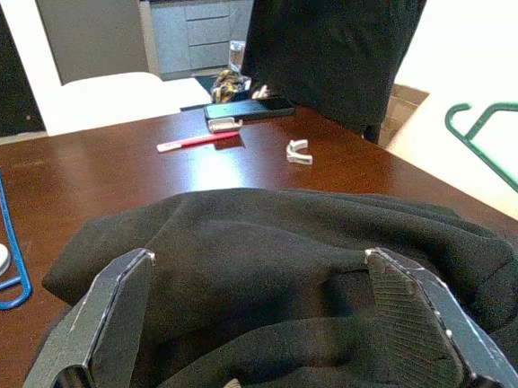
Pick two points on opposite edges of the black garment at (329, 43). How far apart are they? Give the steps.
Actual span ≈ 30.0 cm
Edge pixels: (251, 16), (398, 68)
Span in the image = √((398 − 251)² + (68 − 16)²) = 156 px
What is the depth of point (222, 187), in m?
0.488
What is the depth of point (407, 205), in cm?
18.8
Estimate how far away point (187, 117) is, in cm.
72.8
